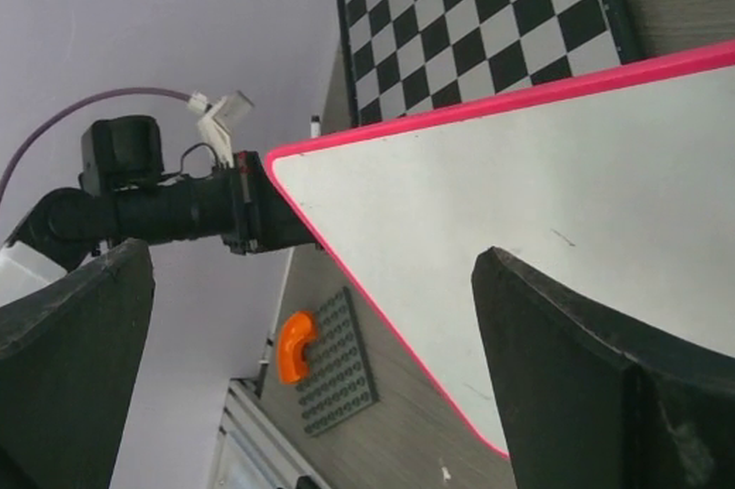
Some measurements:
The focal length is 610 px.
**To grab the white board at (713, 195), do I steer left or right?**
right

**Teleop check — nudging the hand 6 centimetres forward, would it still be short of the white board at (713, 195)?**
no

